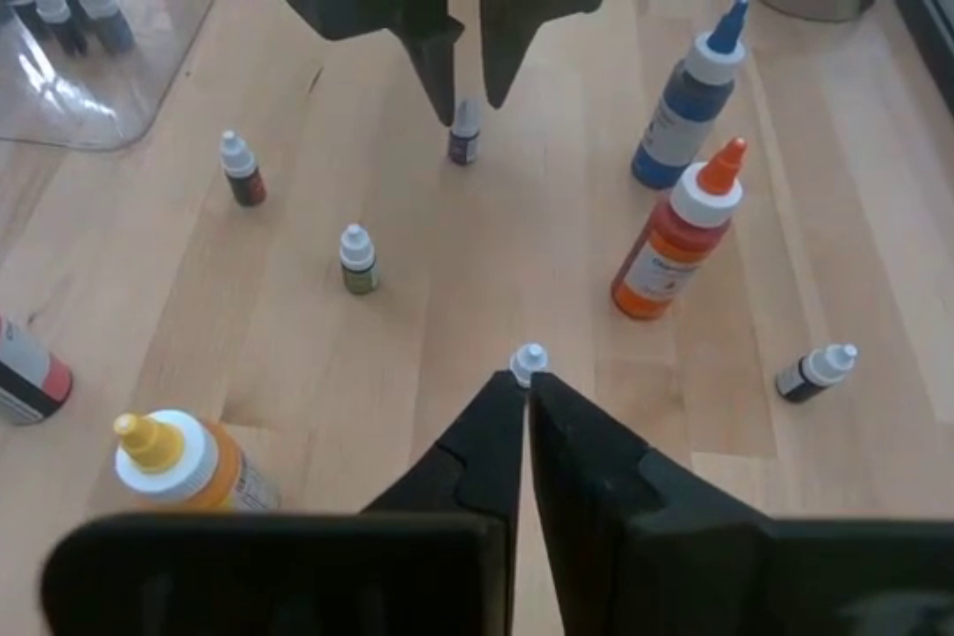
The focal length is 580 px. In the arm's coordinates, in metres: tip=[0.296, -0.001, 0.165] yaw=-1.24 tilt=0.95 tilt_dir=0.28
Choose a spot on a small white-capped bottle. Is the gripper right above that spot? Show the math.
Small white-capped bottle: at (357, 249)
Going straight down, the gripper lands at: (459, 573)
Gap right in the image ≈ -0.056 m
Gap up in the image ≈ 0.143 m
Image right, in the arm's axes = (cos(yaw), sin(yaw)) = (cos(-1.24), sin(-1.24)) = (0.325, -0.946)
Image up, in the arm's axes = (-sin(yaw), cos(yaw)) = (0.946, 0.325)
Move = gap right × image right + gap up × image up = -0.056 × (0.325, -0.946) + 0.143 × (0.946, 0.325) = (0.117, 0.099) m
Target = tip + move = (0.296, -0.001) + (0.117, 0.099) = (0.413, 0.098) m
Distance to move = √(0.117² + 0.099²) = 0.153 m
Lined up (within 0.02 m)? 0.153 ≥ 0.02, so no
